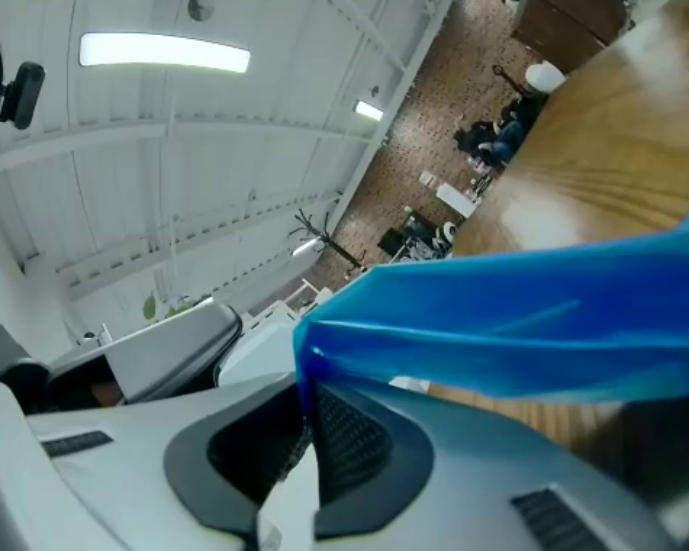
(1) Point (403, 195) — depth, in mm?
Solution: Its depth is about 4480 mm.
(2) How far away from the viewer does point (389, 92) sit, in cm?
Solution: Approximately 362.0 cm.
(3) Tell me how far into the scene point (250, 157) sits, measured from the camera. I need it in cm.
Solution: About 224.0 cm.
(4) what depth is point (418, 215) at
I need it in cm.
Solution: Looks like 447.8 cm.
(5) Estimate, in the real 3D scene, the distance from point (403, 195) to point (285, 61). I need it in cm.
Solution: That's roughly 342.5 cm.
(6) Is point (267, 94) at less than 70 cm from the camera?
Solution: no
